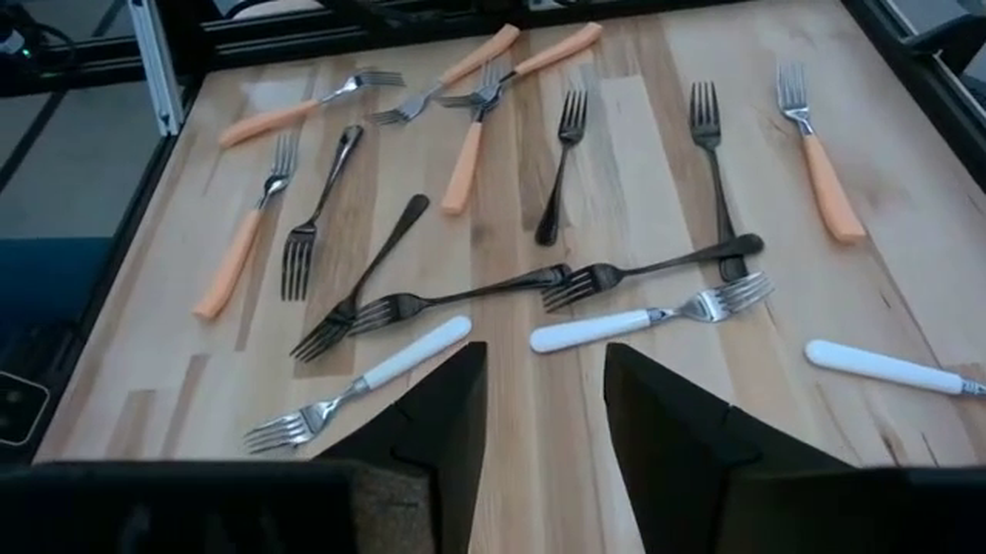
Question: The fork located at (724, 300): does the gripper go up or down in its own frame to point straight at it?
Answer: down

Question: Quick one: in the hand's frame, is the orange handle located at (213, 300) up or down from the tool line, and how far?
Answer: 0.103 m down

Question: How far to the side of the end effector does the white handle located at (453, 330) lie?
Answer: 0.045 m left

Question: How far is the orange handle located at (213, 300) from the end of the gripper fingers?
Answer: about 0.384 m

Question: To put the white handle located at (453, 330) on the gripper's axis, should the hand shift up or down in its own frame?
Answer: down

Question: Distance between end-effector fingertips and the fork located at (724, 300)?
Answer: about 0.293 m

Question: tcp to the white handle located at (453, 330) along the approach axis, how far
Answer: about 0.239 m

